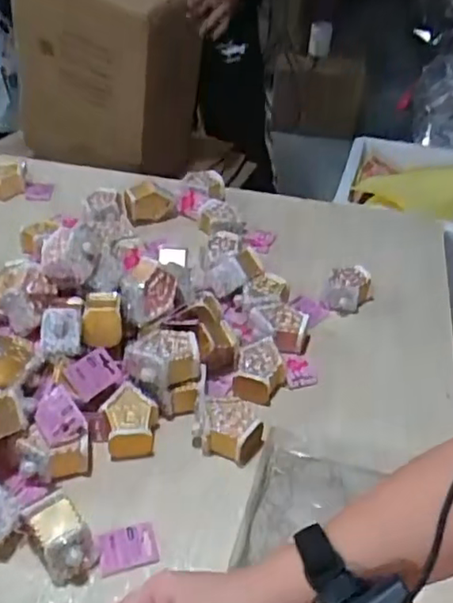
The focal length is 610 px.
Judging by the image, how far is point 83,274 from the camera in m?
0.797

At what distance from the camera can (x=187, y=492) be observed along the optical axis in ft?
2.327

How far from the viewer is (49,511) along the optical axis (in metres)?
0.599

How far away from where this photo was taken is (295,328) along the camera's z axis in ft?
2.818

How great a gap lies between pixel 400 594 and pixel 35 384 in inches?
19.84

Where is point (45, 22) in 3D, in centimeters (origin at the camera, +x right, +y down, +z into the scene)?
(-33.7, -52.0, 117.3)

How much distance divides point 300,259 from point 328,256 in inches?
1.98

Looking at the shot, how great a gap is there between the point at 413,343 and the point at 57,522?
579 mm

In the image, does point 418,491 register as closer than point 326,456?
Yes

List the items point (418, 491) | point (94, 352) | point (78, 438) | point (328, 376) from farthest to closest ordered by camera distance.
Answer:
point (328, 376) → point (94, 352) → point (78, 438) → point (418, 491)

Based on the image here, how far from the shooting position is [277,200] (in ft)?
3.836

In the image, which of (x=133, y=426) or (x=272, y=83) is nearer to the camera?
(x=133, y=426)

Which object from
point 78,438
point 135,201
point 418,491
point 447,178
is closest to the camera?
point 418,491

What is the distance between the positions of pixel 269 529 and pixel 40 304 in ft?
1.283

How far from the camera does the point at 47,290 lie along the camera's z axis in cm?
80.6

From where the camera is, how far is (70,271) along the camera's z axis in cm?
79.5

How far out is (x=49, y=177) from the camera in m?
1.197

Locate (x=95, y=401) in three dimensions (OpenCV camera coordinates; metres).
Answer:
(-0.159, 0.122, 0.752)

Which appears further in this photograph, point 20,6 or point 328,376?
point 20,6

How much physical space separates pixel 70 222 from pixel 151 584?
2.574ft

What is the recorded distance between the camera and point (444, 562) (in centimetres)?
41.9

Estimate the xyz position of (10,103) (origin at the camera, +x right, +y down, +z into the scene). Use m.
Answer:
(-0.843, -0.775, 2.460)

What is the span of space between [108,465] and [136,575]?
13.3cm
